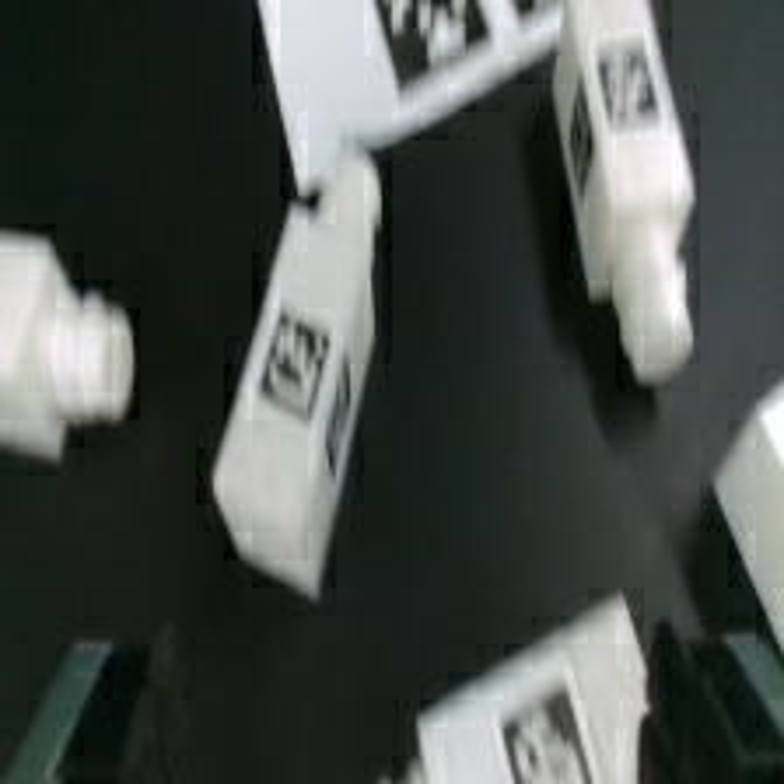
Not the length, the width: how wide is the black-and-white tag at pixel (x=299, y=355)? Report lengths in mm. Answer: 18 mm
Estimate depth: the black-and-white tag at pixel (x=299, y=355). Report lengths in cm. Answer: 18.3 cm
